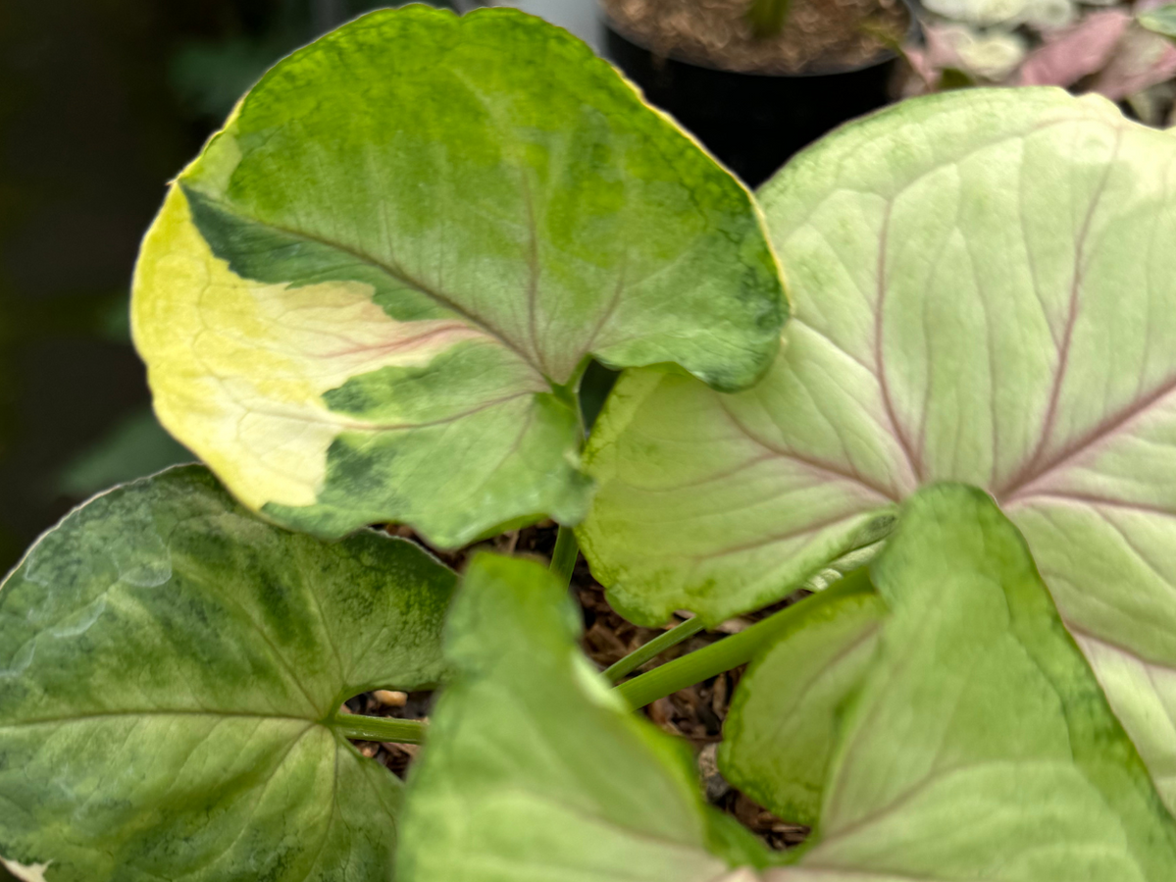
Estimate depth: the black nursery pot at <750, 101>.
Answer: 31.3 inches
